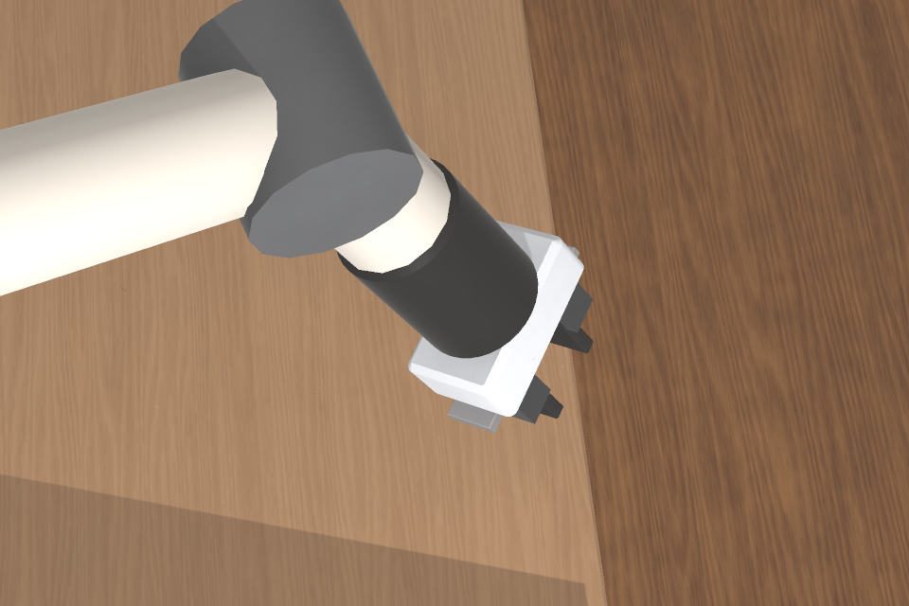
Need depth of the spot at (221, 475) from the camera. Reply in plain English. Answer: Around 110.4 cm.
Need depth of the spot at (853, 576) from the camera. Reply in plain English. Answer: Around 171.6 cm.
Need depth of the spot at (397, 280) from the camera. Reply in plain English. Answer: Around 68.5 cm.
Need depth of the spot at (11, 116) from the camera. Reply in plain English. Answer: Around 120.7 cm.
Need depth of the spot at (106, 566) from the camera. Reply in plain English. Answer: Around 108.2 cm.
Need depth of the spot at (859, 561) from the camera. Reply in plain English. Answer: Around 172.2 cm.
